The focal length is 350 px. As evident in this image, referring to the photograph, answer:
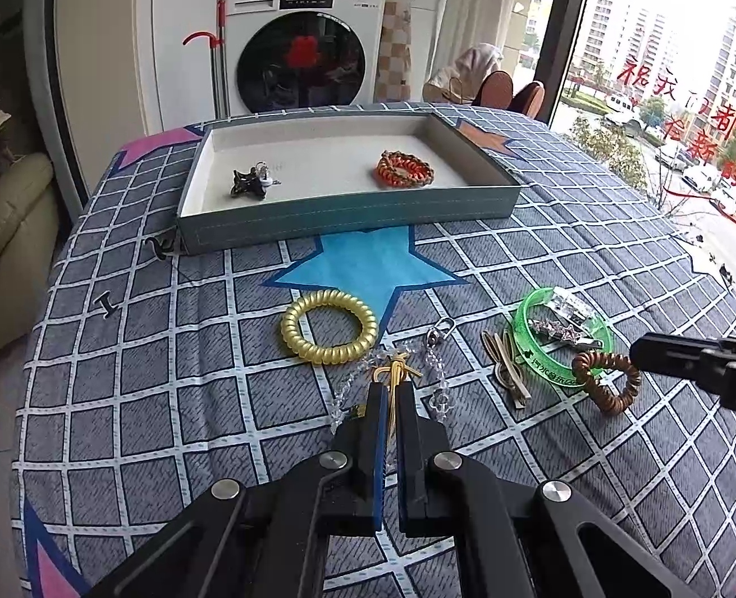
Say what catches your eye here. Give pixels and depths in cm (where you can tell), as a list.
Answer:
- washing machine (305, 54): 103.4 cm
- clear bead chain (437, 368)
- star clip (557, 332): 20.6 cm
- window (698, 87)
- green bangle (524, 332)
- brown spiral hair tie (608, 382)

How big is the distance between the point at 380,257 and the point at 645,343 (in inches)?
7.30

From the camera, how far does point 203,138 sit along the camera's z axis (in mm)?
322

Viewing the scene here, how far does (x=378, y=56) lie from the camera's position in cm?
118.7

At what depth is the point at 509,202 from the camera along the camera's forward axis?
29.3 cm

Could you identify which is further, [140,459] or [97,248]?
[97,248]

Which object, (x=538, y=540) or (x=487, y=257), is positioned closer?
(x=538, y=540)

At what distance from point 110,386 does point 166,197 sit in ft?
0.695

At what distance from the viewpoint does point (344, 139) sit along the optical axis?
400 millimetres

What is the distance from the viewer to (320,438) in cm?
16.1

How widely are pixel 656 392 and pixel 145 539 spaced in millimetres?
329

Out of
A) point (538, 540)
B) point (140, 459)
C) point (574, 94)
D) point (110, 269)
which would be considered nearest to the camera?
point (538, 540)

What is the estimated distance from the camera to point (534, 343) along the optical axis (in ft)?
0.625

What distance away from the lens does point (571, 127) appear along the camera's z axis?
3.422 ft

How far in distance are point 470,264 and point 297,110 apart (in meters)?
0.404

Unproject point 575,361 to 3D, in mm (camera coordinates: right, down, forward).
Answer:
(118, 36, 171)

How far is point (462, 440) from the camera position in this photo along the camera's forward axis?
161mm

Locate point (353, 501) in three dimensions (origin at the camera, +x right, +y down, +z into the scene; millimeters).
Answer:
(-4, 44, 67)
